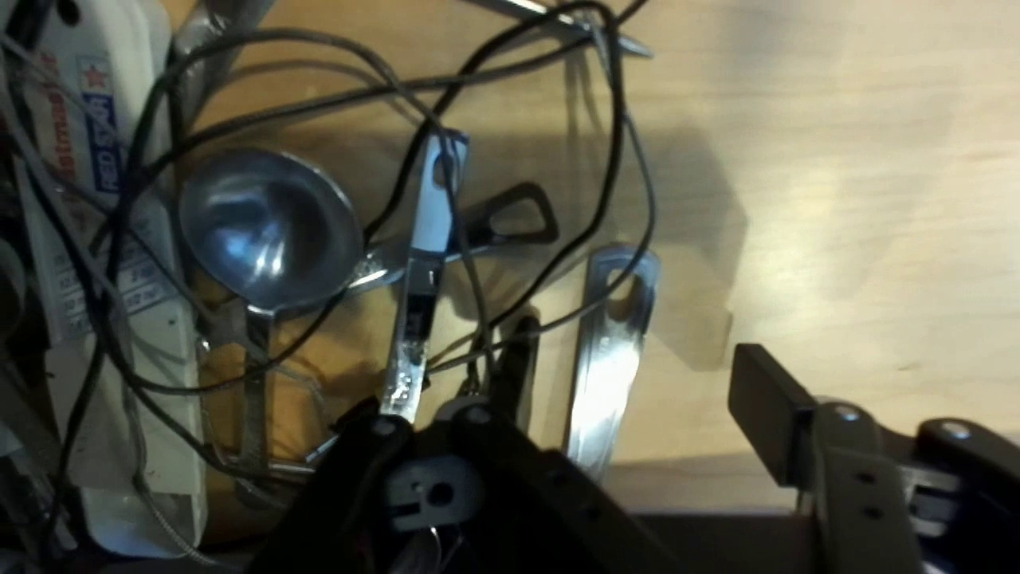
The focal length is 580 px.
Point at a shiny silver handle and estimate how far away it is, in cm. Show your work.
Pixel: (608, 351)
Edges: (576, 356), (638, 366)
Size in pixels = √((638 − 576)² + (366 − 356)²) = 63 px
Physical size ≈ 2.0 cm
Depth = focal length × physical size ÷ size in pixels = 580 × 2.0 ÷ 63 = 18.4 cm
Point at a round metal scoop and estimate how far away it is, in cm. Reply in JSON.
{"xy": [271, 227], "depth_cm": 14.9}
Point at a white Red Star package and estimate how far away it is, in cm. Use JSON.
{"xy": [119, 264], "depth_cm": 14.8}
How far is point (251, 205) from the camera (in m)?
0.15
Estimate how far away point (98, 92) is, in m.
0.13
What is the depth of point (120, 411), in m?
0.16
